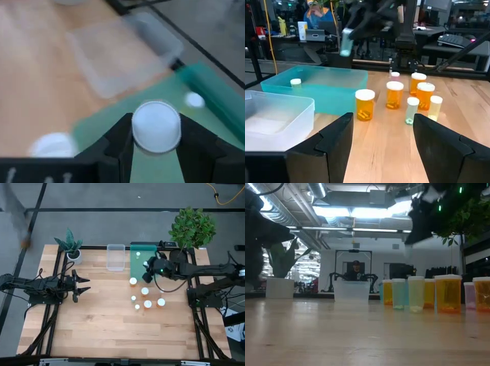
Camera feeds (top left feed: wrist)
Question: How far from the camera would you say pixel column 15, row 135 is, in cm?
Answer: About 28.0 cm.

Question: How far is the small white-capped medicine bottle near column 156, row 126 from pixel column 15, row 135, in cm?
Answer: About 26.2 cm.

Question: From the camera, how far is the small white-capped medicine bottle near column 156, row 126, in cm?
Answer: About 9.4 cm.

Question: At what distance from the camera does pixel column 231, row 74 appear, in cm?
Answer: About 174.2 cm.

